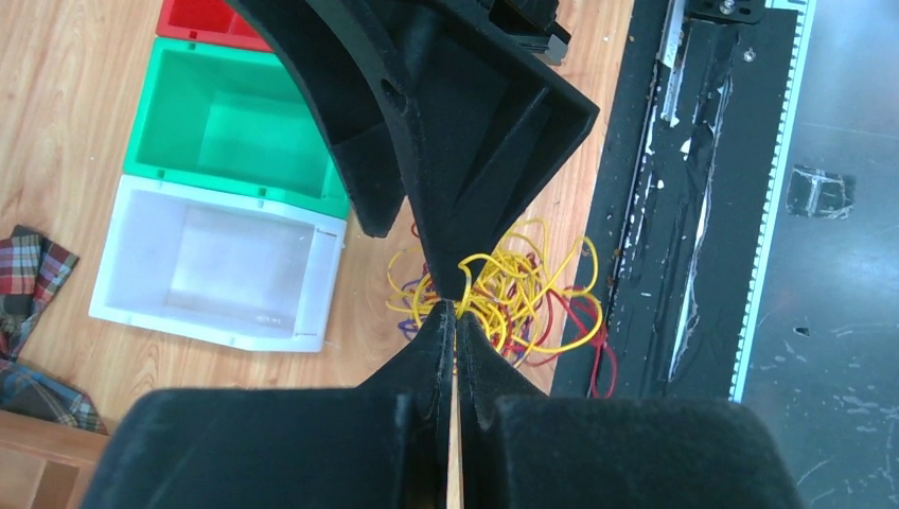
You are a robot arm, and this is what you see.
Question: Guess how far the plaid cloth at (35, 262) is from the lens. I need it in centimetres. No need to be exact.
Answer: 45 cm.

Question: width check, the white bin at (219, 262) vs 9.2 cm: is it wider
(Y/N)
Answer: Y.

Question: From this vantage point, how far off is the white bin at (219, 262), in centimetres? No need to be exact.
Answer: 45 cm.

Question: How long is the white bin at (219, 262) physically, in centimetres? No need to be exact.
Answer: 19 cm.

